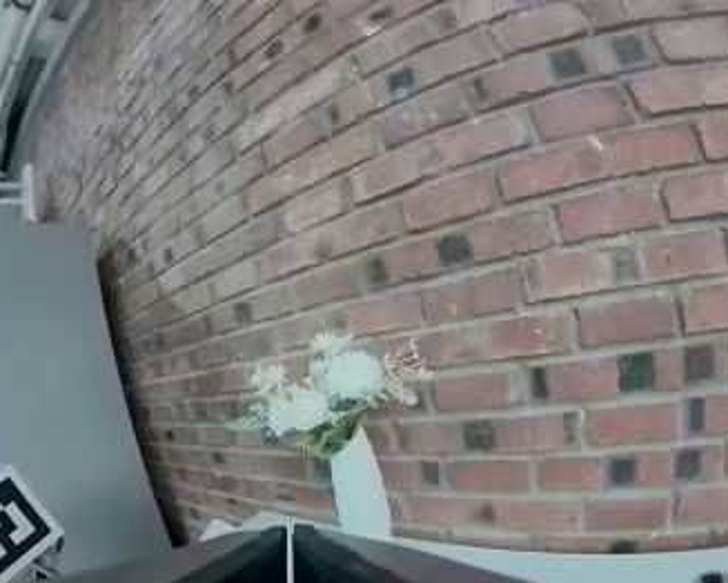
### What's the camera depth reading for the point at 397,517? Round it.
45 cm

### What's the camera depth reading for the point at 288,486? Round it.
54 cm

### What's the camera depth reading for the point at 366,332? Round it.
47 cm

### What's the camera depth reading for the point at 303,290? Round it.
51 cm

